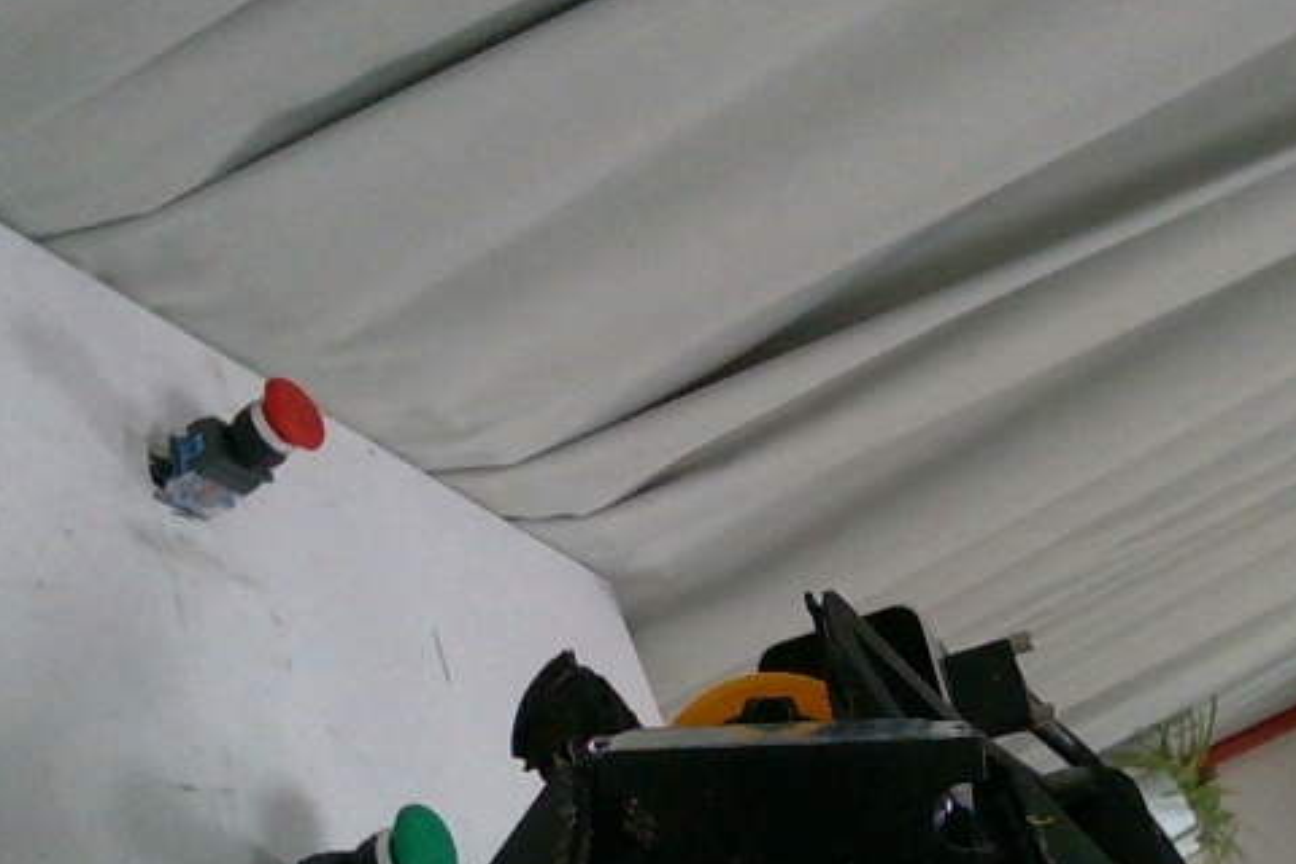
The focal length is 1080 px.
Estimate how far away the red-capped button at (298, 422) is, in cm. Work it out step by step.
Physical size ≈ 3.7 cm
Endpoints: (267, 381), (316, 446)
Size in pixels = √((316 - 267)² + (446 - 381)²) = 81 px
Depth = focal length × physical size / size in pixels = 1080 × 3.7 / 81 = 49.3 cm
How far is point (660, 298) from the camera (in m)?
0.677
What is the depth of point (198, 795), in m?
0.434
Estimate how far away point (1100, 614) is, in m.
1.513
